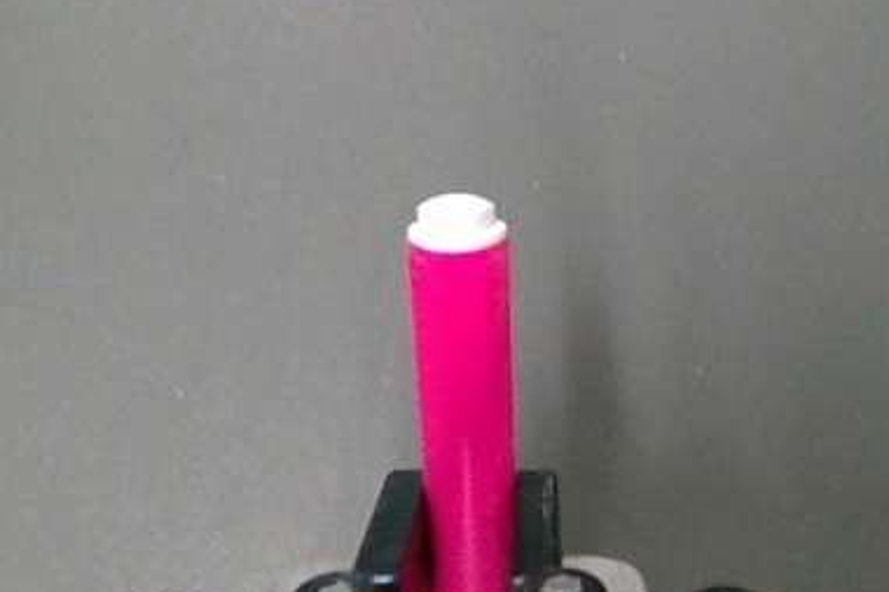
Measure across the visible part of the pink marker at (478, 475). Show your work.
Actual size ≈ 1.4 cm
Edge pixels: (424, 477), (513, 475)
Apparent size = √((513 − 424)² + (477 − 475)²) = 89 px
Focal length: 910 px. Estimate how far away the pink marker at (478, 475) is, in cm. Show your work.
Distance from the camera = focal length × actual size ÷ apparent size = 910 × 1.4 ÷ 89 = 14.3 cm
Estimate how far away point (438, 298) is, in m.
0.14
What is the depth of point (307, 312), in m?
0.29
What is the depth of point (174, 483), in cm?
27.5
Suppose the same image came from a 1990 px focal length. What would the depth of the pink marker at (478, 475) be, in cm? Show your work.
Distance from the camera = focal length × actual size ÷ apparent size = 1990 × 1.4 ÷ 89 = 31.3 cm
